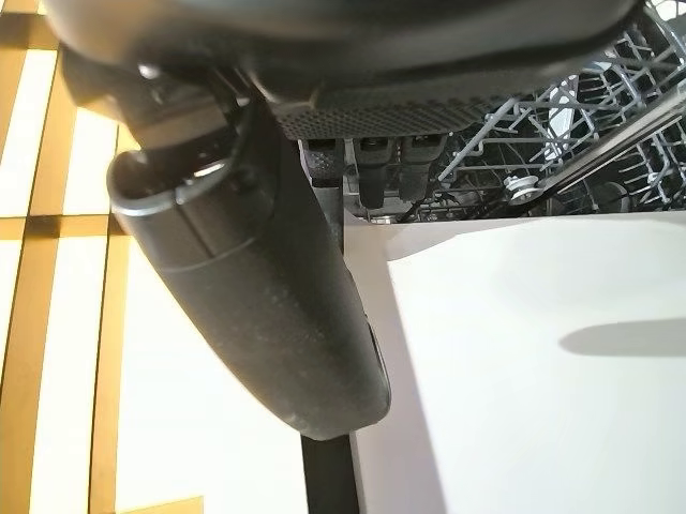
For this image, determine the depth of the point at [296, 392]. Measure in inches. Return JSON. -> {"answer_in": 3.0}
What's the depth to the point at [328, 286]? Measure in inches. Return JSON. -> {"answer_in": 2.7}
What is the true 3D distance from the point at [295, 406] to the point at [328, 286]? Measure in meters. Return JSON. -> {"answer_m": 0.034}
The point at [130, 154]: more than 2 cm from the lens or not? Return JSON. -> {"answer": true}
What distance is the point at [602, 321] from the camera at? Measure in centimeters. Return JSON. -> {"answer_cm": 25.6}
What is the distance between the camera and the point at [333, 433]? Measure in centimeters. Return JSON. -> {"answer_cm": 9.4}
